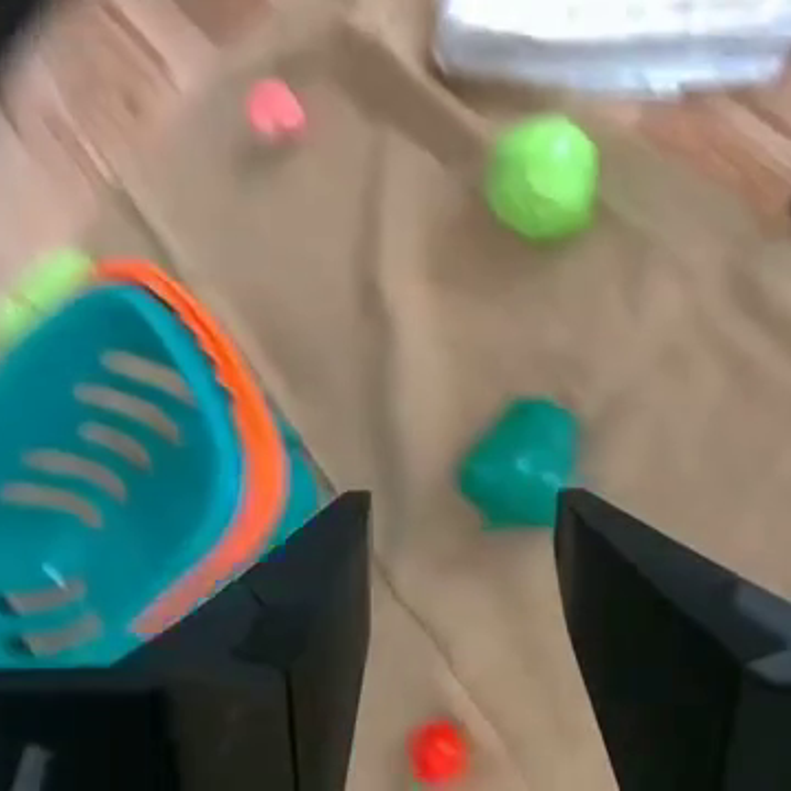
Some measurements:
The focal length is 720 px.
Q1. If the fingers spread to 2 centimeters, is the green ball @ (539, 185) too wide for them? Format: JSON
A1. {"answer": true}

Q2. Taking the green ball @ (539, 185) as the starting point, is the small red ball @ (438, 743) up or down in the frame? Format: JSON
A2. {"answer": "down"}

Q3. camera fixed. does the green ball @ (539, 185) move left or right to get centred horizontally? Format: JSON
A3. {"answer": "left"}

